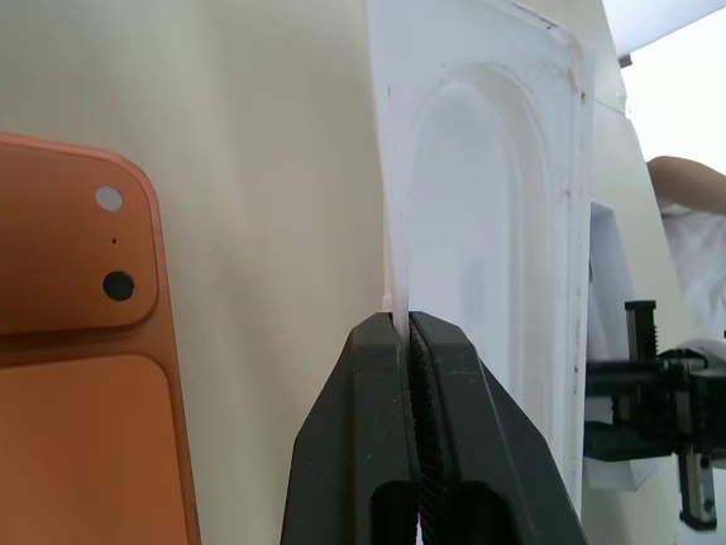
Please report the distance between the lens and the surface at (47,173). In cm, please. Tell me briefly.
10.4 centimetres, roughly.
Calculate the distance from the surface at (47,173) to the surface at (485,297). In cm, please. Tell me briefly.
Roughly 11.8 centimetres.
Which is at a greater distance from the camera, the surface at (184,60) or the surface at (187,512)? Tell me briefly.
The surface at (184,60) sits farther back.
